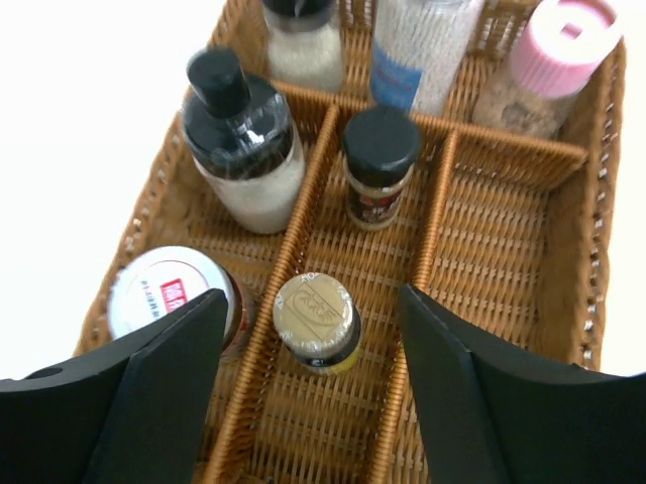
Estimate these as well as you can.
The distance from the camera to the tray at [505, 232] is 0.294 m.
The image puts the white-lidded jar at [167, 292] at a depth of 0.198 m.
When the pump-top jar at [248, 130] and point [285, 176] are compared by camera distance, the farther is point [285, 176].
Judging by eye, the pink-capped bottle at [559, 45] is 0.212 m from the camera.
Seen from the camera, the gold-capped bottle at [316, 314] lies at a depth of 0.172 m.
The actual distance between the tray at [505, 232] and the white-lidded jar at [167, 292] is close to 0.236 m.
